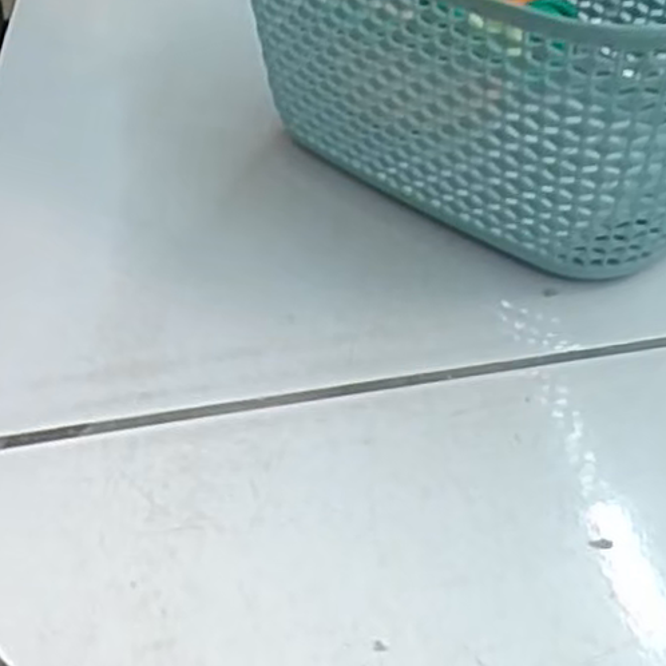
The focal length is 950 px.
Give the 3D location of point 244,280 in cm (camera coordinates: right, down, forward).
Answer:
(-2.6, -1.6, 28.2)

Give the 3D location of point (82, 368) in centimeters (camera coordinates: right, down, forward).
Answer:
(-6.8, 0.9, 25.8)

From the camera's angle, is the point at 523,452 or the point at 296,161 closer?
the point at 523,452

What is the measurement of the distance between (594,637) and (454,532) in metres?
0.04

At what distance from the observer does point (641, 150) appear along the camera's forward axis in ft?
0.74

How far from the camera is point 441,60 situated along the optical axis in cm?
24.0

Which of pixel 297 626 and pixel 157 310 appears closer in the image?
pixel 297 626

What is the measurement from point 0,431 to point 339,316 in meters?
0.09

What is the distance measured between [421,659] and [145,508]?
7.3 centimetres

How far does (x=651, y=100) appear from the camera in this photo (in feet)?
0.70

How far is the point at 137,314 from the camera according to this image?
274 millimetres

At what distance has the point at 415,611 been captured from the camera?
0.656 ft

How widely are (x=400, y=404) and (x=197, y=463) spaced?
0.173 feet

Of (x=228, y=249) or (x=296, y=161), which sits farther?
(x=296, y=161)

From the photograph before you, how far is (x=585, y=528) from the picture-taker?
210 millimetres

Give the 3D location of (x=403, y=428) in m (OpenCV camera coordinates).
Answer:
(0.017, 0.024, 0.236)

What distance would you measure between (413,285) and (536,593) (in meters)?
0.10

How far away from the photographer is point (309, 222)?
29.9cm

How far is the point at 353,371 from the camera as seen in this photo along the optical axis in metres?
0.25

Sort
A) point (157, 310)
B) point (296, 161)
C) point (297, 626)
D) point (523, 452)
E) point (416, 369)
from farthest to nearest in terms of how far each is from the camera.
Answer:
point (296, 161) > point (157, 310) > point (416, 369) > point (523, 452) > point (297, 626)

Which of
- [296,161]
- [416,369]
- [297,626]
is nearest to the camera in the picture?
[297,626]

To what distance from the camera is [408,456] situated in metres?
0.23

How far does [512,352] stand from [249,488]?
0.258 ft
